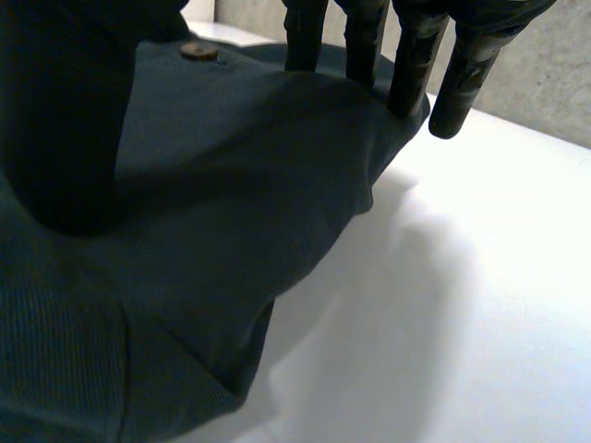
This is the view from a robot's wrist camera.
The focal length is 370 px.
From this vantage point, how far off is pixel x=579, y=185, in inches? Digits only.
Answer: 13.5
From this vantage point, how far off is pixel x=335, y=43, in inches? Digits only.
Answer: 25.8
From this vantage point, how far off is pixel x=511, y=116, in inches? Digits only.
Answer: 19.9
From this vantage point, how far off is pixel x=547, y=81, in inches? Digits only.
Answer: 18.4
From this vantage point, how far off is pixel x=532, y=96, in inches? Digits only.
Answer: 19.0
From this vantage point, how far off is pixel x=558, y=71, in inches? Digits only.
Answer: 18.0
